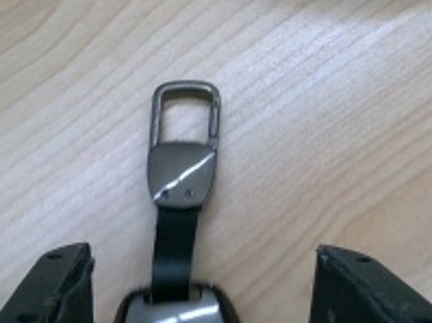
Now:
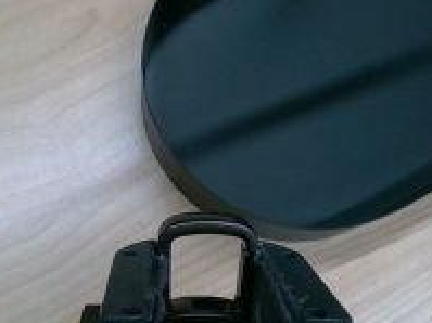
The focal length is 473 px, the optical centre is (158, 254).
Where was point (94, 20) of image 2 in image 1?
out of view
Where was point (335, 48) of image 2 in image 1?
out of view
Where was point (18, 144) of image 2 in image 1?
out of view
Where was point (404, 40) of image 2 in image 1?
out of view
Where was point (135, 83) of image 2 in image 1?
out of view
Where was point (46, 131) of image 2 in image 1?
out of view
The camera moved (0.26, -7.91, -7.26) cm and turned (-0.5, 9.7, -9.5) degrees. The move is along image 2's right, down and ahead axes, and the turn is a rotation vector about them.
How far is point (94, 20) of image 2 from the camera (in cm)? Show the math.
Match in image 1: out of view, so can't triangulate
Depth by eye ~ 24.7 cm
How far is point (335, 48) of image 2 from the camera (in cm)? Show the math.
Match in image 1: out of view, so can't triangulate
Depth by eye ~ 24.9 cm
